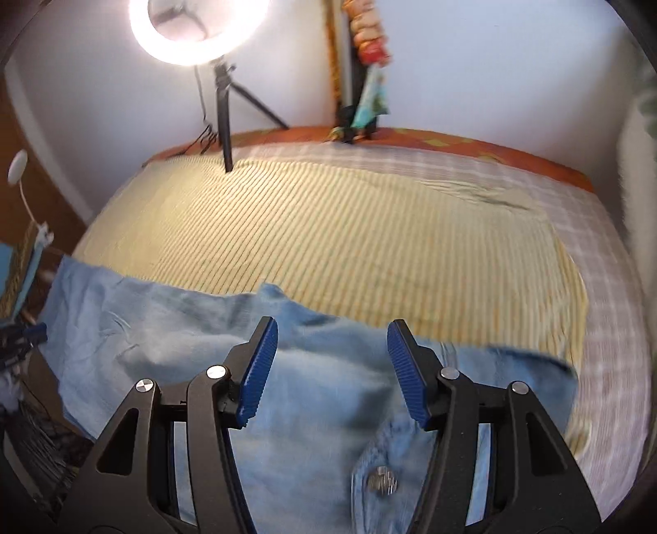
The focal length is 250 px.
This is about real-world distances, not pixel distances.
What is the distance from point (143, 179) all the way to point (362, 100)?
1.801 feet

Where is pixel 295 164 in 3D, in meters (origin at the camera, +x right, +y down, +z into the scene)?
(-0.053, -0.147, 0.373)

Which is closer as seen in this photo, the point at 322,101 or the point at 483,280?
the point at 483,280

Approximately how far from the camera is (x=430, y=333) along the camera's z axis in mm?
203

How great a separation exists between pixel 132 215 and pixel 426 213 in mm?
539

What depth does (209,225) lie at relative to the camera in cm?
32.8

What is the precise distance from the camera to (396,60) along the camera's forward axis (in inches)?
12.43

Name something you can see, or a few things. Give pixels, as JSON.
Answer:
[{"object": "metal button", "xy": [381, 481]}, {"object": "jeans", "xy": [205, 362]}, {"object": "checked blanket", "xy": [607, 328]}]

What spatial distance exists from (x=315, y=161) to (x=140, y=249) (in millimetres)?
323

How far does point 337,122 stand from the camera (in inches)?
15.98

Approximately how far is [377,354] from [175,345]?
19.4 centimetres

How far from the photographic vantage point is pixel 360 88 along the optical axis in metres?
0.319

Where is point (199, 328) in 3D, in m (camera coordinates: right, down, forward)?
(-0.132, 0.070, 0.227)

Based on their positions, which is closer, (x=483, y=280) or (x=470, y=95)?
(x=483, y=280)

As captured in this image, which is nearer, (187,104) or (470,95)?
(470,95)

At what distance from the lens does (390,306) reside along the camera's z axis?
225 mm

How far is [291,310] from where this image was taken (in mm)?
206

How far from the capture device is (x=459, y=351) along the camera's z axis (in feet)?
0.562
